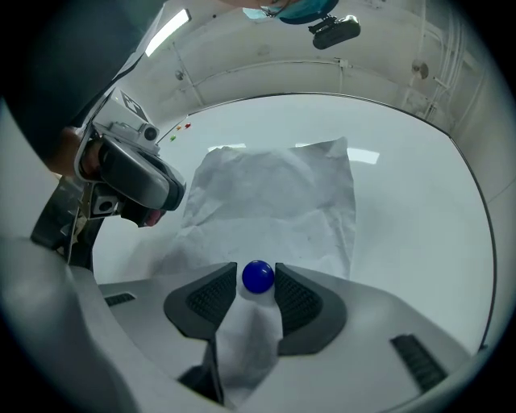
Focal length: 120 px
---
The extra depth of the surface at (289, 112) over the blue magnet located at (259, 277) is 149 mm.
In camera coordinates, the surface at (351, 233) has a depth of 106 mm.
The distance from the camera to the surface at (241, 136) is 234 mm.
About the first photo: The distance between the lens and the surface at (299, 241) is 116 mm.
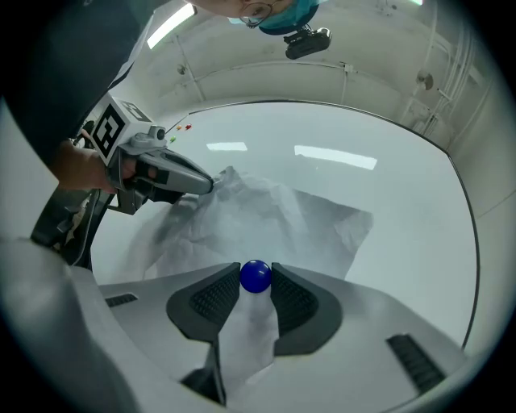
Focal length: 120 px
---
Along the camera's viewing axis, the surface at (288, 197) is 163 mm out.
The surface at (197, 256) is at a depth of 161 mm.
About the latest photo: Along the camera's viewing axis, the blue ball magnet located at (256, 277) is 106 mm out.
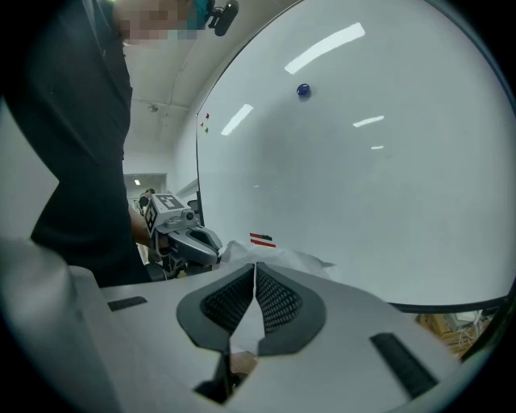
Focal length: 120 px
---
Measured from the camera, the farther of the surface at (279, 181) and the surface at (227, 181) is the surface at (227, 181).
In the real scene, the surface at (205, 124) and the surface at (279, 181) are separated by 625 mm, point to point.
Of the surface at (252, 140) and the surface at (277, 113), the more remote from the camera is the surface at (252, 140).
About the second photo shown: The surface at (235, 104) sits 364 mm from the camera.
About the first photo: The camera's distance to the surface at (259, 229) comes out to 133 mm.
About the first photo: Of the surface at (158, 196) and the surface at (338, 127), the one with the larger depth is the surface at (338, 127).
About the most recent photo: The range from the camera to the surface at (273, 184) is 308 mm.
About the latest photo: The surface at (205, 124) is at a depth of 602 mm.
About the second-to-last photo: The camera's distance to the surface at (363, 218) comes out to 129 mm.
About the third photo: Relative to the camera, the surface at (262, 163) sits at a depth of 326 mm.
